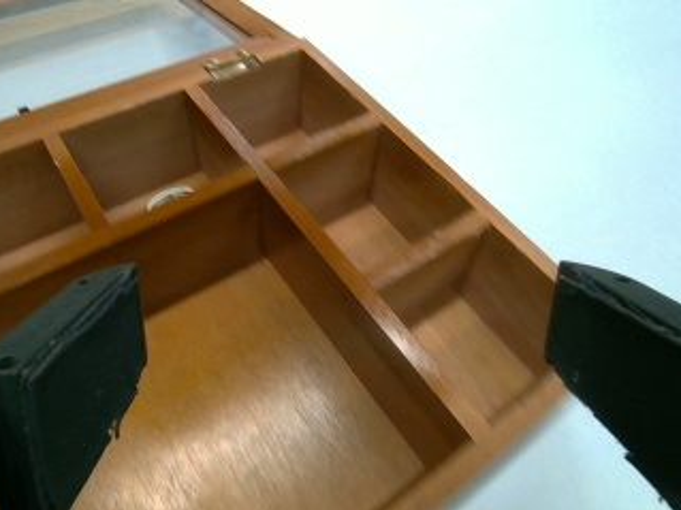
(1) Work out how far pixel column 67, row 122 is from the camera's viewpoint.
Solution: about 18.2 centimeters
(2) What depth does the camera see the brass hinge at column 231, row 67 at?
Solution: about 21.6 centimeters
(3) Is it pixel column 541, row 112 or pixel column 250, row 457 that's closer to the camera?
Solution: pixel column 250, row 457
